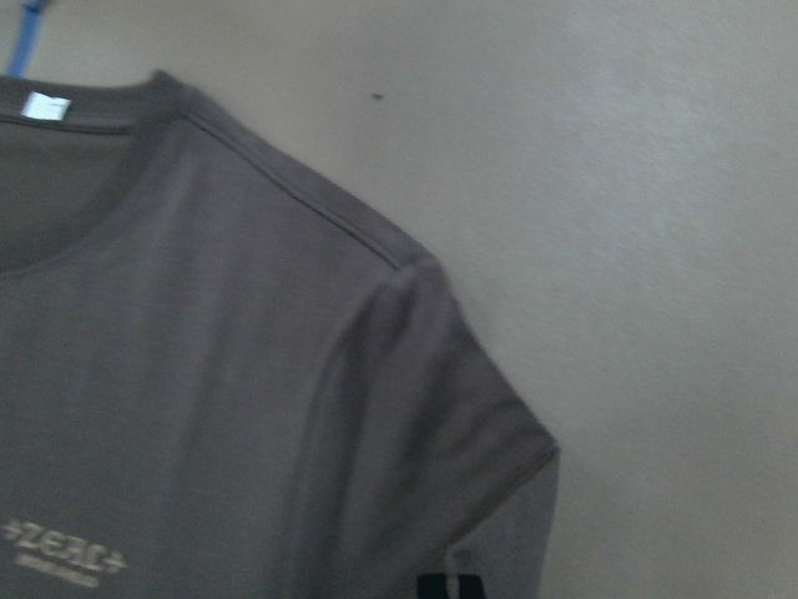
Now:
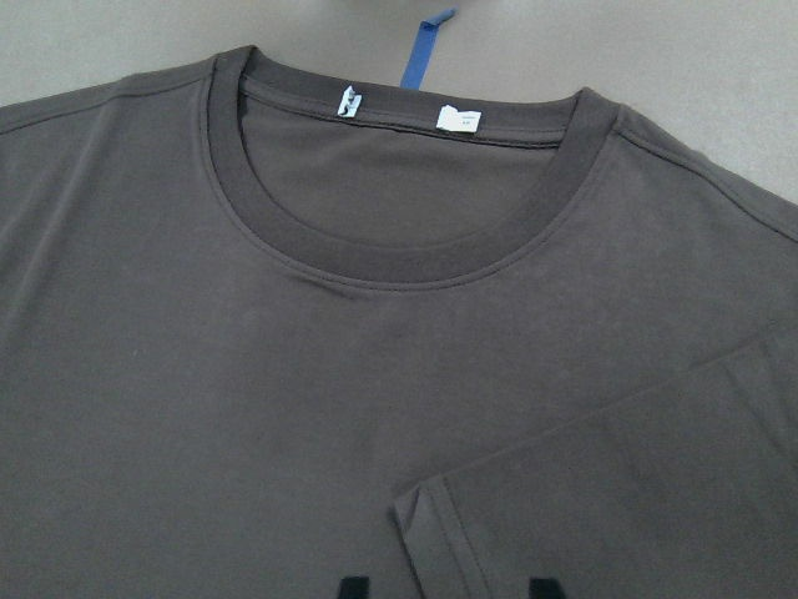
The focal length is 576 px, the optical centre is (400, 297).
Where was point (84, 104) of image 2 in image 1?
out of view
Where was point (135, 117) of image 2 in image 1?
out of view
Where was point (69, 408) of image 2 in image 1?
out of view
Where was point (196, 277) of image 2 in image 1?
out of view
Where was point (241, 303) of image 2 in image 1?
out of view
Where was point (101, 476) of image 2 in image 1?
out of view
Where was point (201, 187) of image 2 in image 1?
out of view
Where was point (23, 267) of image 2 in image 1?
out of view
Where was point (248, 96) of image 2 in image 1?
out of view
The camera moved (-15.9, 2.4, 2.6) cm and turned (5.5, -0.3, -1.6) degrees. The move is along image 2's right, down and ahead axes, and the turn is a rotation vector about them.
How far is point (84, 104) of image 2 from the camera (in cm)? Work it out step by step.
Match in image 1: out of view, so can't triangulate
Estimated depth ≈ 30.8 cm
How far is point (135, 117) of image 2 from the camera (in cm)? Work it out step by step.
Match in image 1: out of view, so can't triangulate
Estimated depth ≈ 30.0 cm
